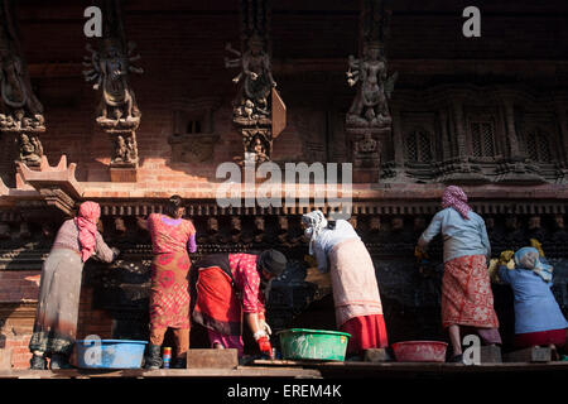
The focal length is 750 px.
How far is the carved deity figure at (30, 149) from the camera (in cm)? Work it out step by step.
Opposite edges: (30, 133), (30, 166)
Physical size ≈ 36.2 cm
Size in pixels = 166 - 133 = 33 px
Depth = focal length · physical size / size in pixels = 750 · 36.2 / 33 = 822.7 cm
